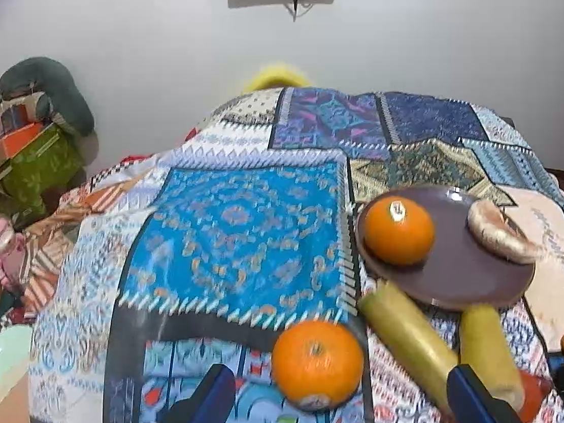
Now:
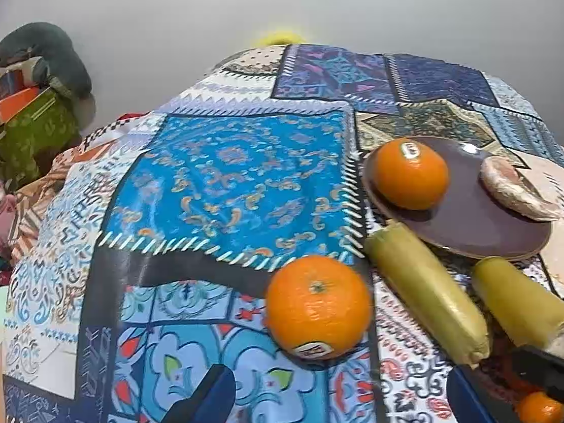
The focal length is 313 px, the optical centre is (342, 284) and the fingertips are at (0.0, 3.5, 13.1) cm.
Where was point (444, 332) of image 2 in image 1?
[428, 381]
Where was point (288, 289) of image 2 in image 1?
[291, 348]
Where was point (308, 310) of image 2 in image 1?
[310, 365]
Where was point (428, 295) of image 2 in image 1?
[413, 350]
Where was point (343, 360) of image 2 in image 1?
[341, 407]
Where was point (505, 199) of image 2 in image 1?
[490, 245]
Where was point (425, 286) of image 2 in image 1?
[410, 342]
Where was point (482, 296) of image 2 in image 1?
[462, 348]
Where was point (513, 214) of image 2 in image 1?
[498, 258]
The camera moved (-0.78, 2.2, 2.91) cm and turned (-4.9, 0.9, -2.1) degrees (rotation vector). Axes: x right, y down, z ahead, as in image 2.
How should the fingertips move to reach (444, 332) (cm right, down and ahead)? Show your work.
In image 1: (428, 381)
Lens distortion: small
Corrected for the turn = (428, 381) rotated by (4.9, -0.9, 2.1) degrees = (418, 355)
Shift in x = 418 - 444 = -26 px
Pixels from centre = 418 - 342 = 76 px
Depth = (focal length * move right - pixels from centre * move ahead) / shift = (313 * (-0.78) - 76 * 2.91) / (-26) = (-244.14 - 221.16) / (-26) = -465.3 / (-26) = 17.9 cm
Right of the camera: about 6.2 cm
Down from the camera: about 2.8 cm
From the fingertips = (right, down, depth) - fingertips = (6.2, 2.8, 17.9) - (0.0, 3.5, 13.1) = (6.2, -0.7, 4.8) cm
Between the fingers? no
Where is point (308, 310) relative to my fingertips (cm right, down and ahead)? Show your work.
In image 1: (310, 365)
Lens distortion: too large to triangulate
Depth by eye: about 16.0 cm
Right of the camera = (x - centre x) * depth / focal length = (308 - 342) * 16.0 / 313 = -1.7 cm
Down from the camera = (y - centre y) * depth / focal length = (310 - 284) * 16.0 / 313 = 1.3 cm
From the fingertips = (right, down, depth) - fingertips = (-1.7, 1.3, 16.0) - (0.0, 3.5, 13.1) = (-1.7, -2.2, 2.9) cm
Between the fingers? no
